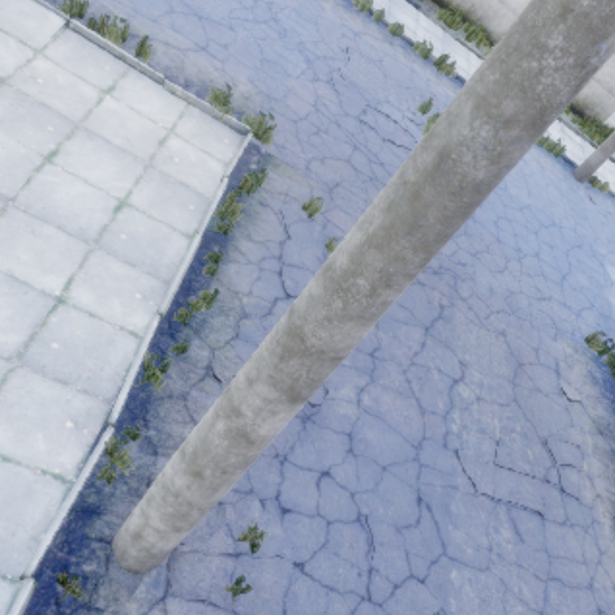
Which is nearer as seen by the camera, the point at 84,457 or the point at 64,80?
the point at 84,457

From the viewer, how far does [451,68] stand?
18456 millimetres

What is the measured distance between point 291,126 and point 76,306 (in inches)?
250

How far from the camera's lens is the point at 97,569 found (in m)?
5.58

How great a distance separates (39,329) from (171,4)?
8226 mm

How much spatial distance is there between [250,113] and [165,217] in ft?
12.2

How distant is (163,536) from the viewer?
5.10 m

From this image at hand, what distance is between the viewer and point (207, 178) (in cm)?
999

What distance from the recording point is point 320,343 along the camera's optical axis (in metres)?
3.35

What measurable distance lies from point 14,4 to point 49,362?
20.4 ft

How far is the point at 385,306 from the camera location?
318cm

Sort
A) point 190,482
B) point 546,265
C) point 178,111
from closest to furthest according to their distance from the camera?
point 190,482 < point 178,111 < point 546,265

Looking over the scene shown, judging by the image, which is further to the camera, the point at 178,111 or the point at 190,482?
the point at 178,111

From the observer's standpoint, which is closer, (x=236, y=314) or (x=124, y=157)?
(x=236, y=314)

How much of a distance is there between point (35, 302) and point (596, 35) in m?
6.32

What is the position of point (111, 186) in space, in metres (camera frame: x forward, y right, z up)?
(8.85, -2.57, 1.53)

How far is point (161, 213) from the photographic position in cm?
899

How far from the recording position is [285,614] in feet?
19.7

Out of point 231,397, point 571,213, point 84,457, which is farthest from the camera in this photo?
point 571,213

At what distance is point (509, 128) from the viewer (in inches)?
95.9

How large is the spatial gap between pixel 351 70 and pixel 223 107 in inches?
204

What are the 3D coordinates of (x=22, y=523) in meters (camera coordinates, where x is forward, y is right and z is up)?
(5.57, -2.51, -1.95)

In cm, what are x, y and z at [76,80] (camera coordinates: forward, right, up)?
(990, -329, 321)
